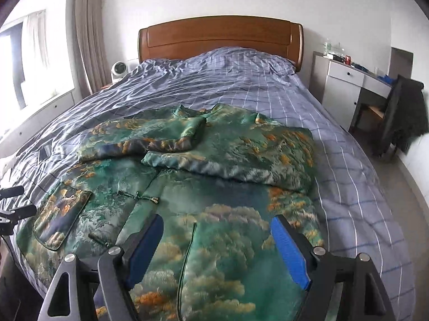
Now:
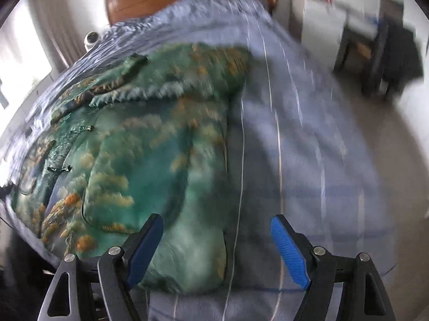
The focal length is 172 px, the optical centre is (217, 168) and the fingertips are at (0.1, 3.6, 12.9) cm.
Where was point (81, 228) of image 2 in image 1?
out of view
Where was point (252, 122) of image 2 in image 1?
[334, 221]
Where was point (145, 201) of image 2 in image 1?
[268, 306]
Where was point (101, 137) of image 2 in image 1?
[183, 222]
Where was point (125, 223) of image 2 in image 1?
out of view
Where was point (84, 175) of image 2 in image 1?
[172, 273]
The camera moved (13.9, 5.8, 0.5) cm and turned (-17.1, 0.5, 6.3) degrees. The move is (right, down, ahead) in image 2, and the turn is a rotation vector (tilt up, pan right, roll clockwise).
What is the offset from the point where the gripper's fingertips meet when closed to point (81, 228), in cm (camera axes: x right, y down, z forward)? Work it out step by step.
Same point in image 1: out of view, so can't triangulate
Depth by eye ≈ 14.7 cm
Right of the camera ≈ -16.1 cm
Down from the camera ≈ 7.0 cm
From the fingertips = (right, down, depth) - fingertips = (-16.1, 7.0, 14.7) - (0.1, 3.6, 12.9) = (-16.2, 3.4, 1.8) cm
If I closed now, would that point be between the fingertips? no
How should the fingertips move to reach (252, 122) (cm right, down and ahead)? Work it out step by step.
Same point in image 1: (334, 221)
Lens distortion: too large to triangulate
Depth by eye ≈ 22.3 cm
Right of the camera ≈ 4.8 cm
Down from the camera ≈ -6.2 cm
From the fingertips = (right, down, depth) - fingertips = (4.8, -6.2, 22.3) - (0.1, 3.6, 12.9) = (4.7, -9.8, 9.4) cm
If I closed now, would that point be between the fingertips? no
